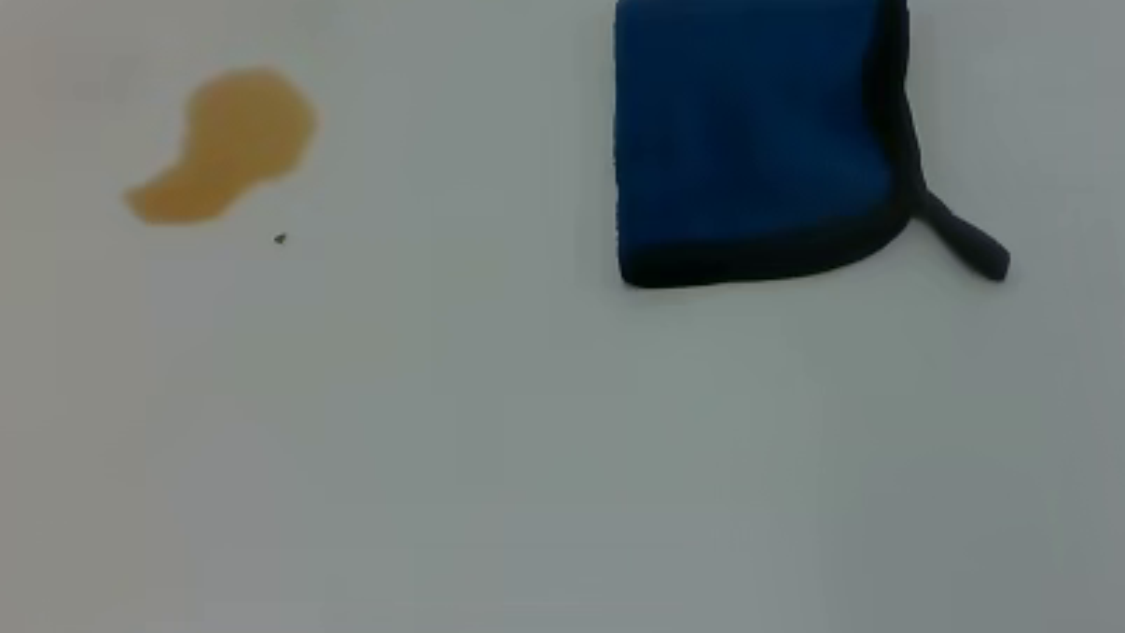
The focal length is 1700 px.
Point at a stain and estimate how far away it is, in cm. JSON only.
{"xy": [222, 149], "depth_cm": 61.8}
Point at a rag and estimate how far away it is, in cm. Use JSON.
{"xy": [754, 130], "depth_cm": 59.6}
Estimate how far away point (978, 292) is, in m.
0.566
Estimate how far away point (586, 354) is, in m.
0.564
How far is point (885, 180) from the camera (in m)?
0.582
